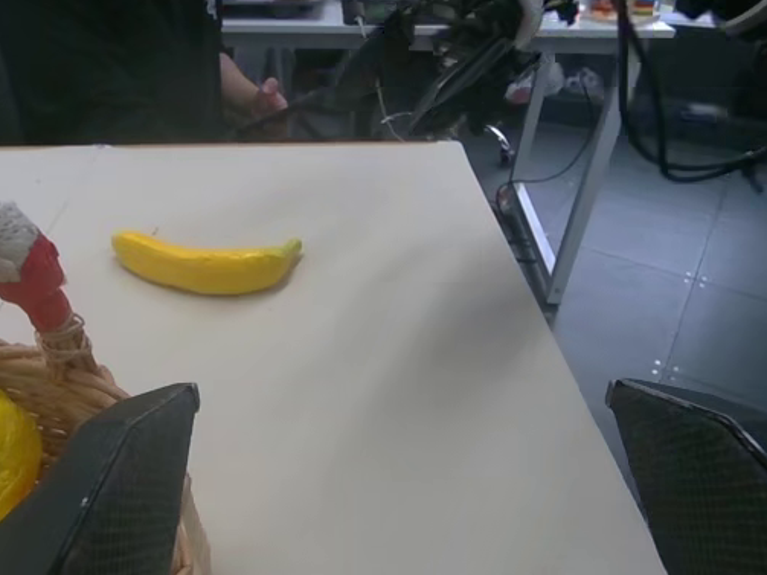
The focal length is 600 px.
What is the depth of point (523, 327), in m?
0.431
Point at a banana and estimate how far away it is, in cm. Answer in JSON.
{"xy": [194, 270], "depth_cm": 45.8}
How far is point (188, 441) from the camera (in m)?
0.098
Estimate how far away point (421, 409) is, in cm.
36.8
